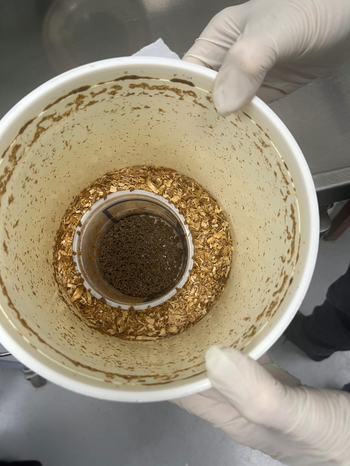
* **sensor-to-dark brown ground material distance:** 31.5 cm
* **farther of the spot at (307,98) and the spot at (276,3):** The spot at (307,98)
* **the spot at (230,99) depth:** 18.4 cm
* **camera-to-spot at (303,128) distance:** 34.0 cm
* **the dark brown ground material at (141,256) / the spot at (276,3) distance:** 22.9 cm
* **Euclidean distance the spot at (307,98) to the spot at (303,128):** 3.6 cm
